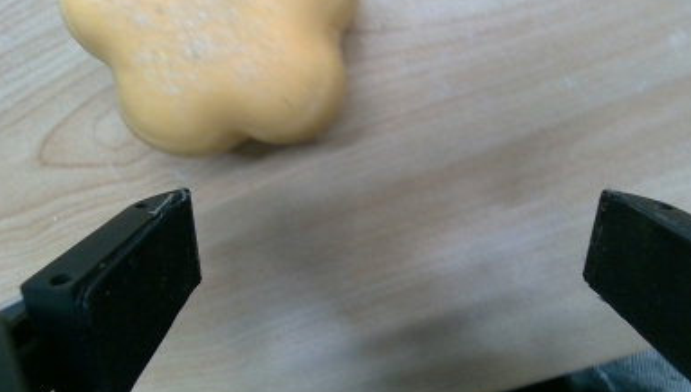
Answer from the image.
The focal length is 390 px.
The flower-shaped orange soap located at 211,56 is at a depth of 7.8 cm.
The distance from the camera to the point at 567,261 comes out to 11.7 cm.
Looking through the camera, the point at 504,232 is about 11.7 cm away.
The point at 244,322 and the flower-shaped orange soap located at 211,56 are 8.6 cm apart.
